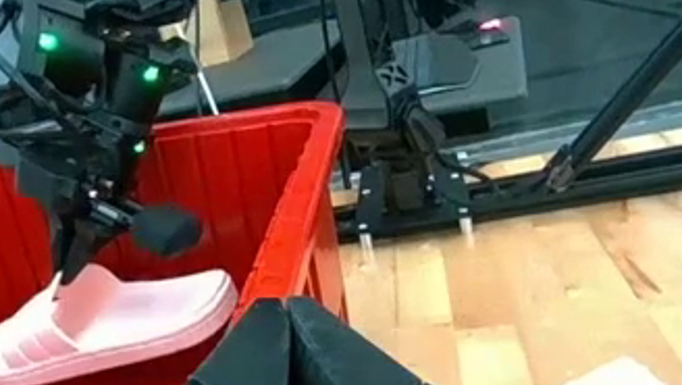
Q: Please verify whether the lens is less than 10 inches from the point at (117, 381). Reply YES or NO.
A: NO.
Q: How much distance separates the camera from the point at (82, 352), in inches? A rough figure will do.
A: 20
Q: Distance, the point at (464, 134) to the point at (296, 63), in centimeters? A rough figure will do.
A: 37
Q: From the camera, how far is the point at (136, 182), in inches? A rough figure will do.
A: 22
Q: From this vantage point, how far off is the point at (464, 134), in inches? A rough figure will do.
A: 39
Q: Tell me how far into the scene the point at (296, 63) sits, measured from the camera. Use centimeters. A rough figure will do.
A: 122
